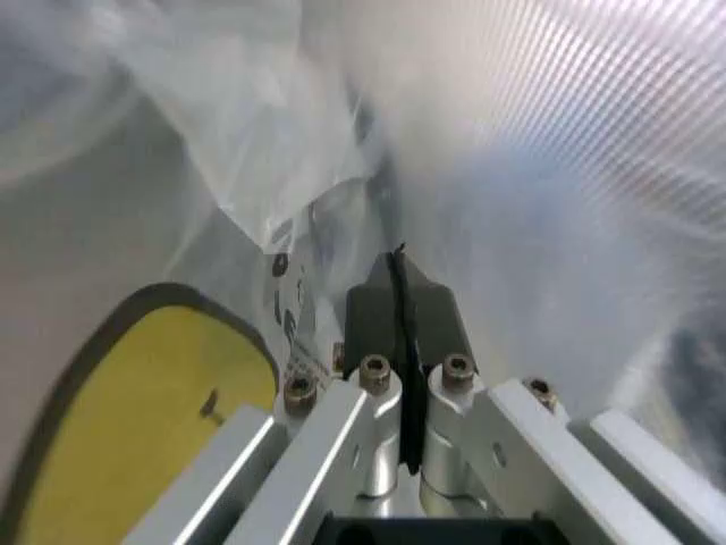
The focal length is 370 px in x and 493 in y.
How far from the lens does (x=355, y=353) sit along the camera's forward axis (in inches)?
3.91

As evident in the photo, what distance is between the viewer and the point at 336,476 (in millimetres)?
66

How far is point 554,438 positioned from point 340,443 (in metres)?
0.038

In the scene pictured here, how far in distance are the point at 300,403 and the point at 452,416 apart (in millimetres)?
35

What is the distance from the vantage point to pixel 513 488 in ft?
0.226

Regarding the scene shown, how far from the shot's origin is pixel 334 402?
75 mm

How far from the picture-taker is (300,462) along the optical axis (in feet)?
0.206

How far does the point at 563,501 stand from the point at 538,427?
1.0cm

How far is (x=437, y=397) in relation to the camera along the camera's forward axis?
3.34 inches

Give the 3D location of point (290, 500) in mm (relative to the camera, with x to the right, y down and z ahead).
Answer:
(-11, 27, 58)

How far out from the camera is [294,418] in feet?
0.278

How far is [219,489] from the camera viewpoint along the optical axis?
60mm

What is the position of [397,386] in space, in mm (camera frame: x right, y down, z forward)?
(9, 20, 88)

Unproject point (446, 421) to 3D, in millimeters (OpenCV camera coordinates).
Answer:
(20, 26, 85)

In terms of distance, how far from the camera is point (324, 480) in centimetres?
6.2
